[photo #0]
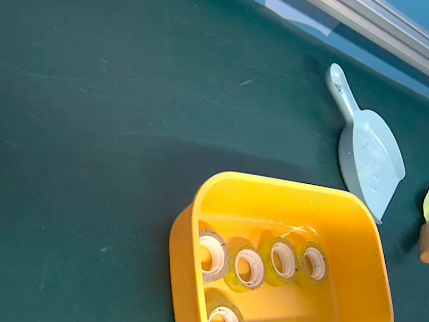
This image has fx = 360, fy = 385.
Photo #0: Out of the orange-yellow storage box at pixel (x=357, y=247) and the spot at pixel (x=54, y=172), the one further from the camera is the orange-yellow storage box at pixel (x=357, y=247).
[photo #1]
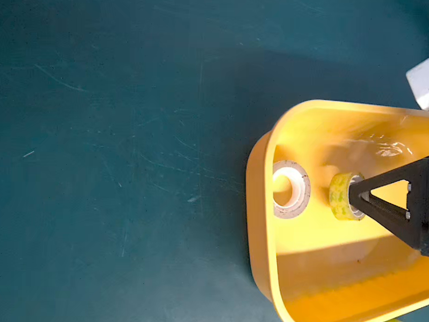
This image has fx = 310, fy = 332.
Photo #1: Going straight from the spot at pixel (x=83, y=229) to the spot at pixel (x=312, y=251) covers eighteen centimetres.
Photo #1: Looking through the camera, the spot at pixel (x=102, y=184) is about twenty-four centimetres away.
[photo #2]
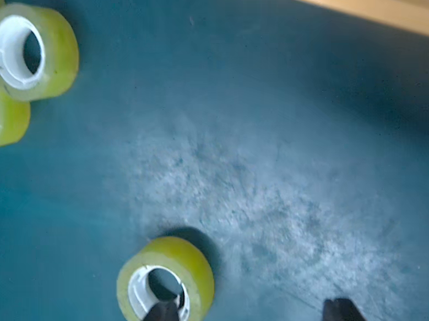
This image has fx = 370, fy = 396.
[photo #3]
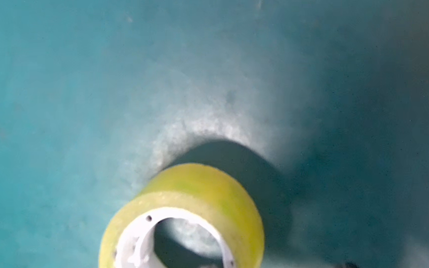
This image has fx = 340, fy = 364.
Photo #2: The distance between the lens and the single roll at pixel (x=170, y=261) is nineteen centimetres.
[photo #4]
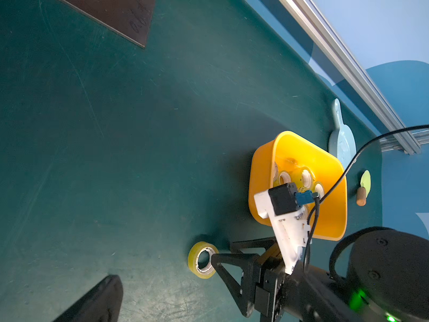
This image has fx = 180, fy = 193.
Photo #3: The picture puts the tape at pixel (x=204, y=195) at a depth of nine centimetres.
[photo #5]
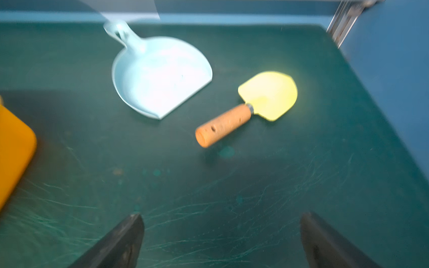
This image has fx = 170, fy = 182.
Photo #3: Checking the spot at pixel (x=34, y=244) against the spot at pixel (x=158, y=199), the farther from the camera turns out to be the spot at pixel (x=34, y=244).
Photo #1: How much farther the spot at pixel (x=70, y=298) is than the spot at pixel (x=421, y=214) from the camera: three centimetres.
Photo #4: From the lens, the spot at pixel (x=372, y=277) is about twelve centimetres away.
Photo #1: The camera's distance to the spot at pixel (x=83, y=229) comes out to twenty-three centimetres.
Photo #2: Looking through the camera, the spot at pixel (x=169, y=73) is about nineteen centimetres away.
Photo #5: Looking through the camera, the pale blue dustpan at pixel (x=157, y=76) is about twenty-eight centimetres away.
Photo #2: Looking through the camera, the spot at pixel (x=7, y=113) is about twenty-two centimetres away.
